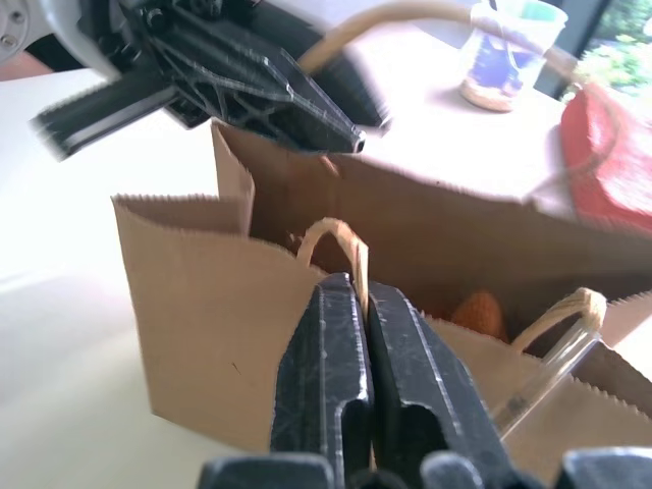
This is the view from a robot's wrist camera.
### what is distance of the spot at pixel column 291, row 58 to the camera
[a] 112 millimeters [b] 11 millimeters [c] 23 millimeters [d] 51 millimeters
a

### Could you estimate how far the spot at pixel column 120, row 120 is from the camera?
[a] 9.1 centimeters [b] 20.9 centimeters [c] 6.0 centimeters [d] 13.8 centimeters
d

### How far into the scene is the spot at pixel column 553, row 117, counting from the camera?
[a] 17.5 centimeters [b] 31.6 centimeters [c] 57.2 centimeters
c

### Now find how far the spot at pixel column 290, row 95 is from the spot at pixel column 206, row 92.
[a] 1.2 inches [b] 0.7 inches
a

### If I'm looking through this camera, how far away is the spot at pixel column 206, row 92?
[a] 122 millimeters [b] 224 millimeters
a

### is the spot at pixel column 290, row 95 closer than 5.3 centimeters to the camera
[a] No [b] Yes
a

